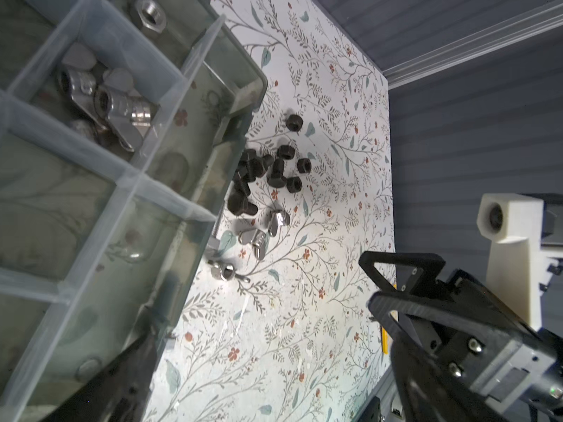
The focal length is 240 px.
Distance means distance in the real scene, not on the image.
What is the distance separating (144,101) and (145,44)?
4.4 cm

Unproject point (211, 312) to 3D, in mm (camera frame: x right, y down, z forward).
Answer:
(-72, 97, 240)

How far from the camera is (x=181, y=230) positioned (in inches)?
8.50

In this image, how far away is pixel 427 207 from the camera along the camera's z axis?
0.653 meters

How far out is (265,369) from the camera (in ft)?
0.965

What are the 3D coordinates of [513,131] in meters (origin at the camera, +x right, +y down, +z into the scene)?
(0.511, -0.165, 0.542)

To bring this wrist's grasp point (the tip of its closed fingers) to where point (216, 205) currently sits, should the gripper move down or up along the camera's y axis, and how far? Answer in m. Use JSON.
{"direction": "up", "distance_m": 0.055}

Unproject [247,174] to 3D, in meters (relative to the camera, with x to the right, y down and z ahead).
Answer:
(-0.039, -0.039, 0.269)

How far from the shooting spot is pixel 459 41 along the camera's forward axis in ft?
1.895

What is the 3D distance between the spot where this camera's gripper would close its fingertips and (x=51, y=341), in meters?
0.111

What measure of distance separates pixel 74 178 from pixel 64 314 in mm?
92

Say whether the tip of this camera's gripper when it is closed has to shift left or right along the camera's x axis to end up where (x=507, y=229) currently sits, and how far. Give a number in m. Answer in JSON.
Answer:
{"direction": "right", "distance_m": 0.160}

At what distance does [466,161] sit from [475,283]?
0.508m

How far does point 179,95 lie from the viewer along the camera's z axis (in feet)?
0.547

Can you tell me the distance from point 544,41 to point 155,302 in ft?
2.699

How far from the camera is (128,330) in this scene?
0.602ft

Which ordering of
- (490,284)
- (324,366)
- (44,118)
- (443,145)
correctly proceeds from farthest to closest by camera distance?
(443,145), (324,366), (490,284), (44,118)

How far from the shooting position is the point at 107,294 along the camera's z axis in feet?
0.572

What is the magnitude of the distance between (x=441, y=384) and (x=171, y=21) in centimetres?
28.9

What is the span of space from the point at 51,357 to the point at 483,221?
12.81 inches

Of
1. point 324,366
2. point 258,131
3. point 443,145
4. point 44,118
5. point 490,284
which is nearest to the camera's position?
point 44,118

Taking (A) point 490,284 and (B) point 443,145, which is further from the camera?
(B) point 443,145

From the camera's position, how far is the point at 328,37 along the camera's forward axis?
1.427 feet

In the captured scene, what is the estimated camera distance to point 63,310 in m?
0.119

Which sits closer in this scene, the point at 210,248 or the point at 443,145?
the point at 210,248

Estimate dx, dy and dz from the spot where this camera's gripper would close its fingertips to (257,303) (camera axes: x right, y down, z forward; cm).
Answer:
(-2.5, 5.4, 19.4)

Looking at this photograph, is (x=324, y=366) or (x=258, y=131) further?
(x=324, y=366)
